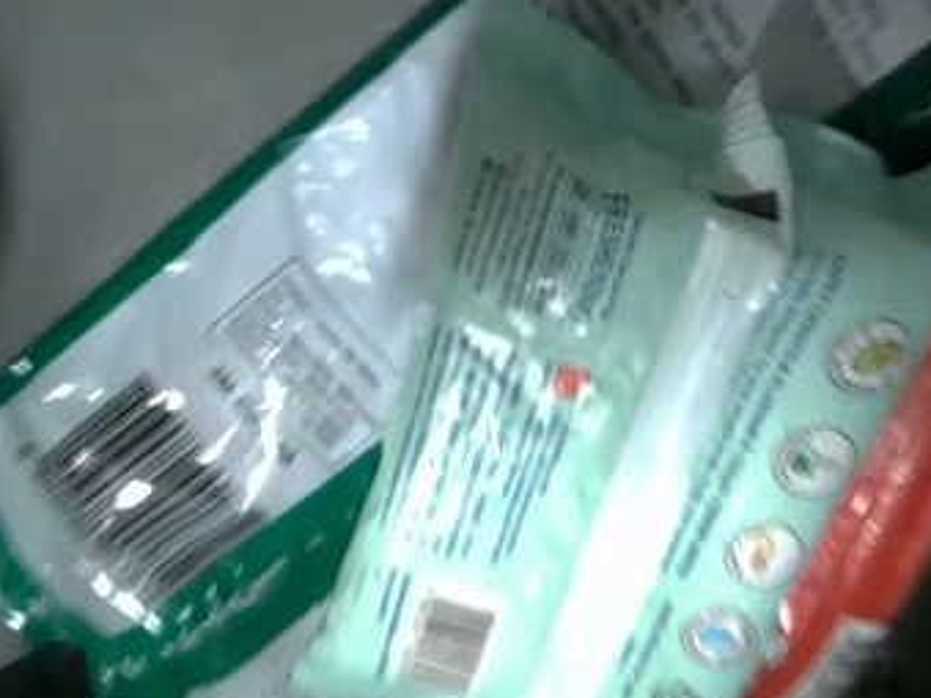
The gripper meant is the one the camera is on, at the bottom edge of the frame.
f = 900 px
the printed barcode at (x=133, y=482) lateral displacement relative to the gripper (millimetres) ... 61 left
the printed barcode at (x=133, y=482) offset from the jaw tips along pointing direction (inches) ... 2.8
